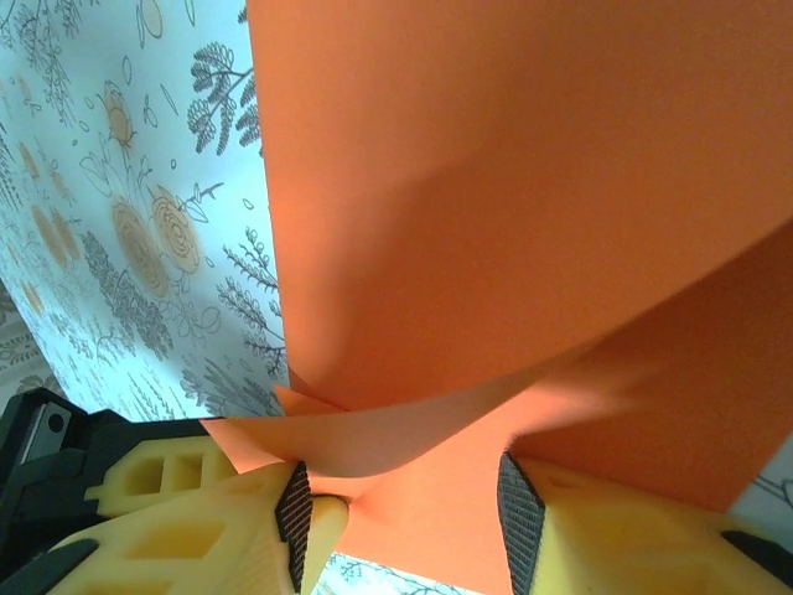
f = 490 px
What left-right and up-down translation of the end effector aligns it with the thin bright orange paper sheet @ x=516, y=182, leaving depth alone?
right 15 mm, up 57 mm
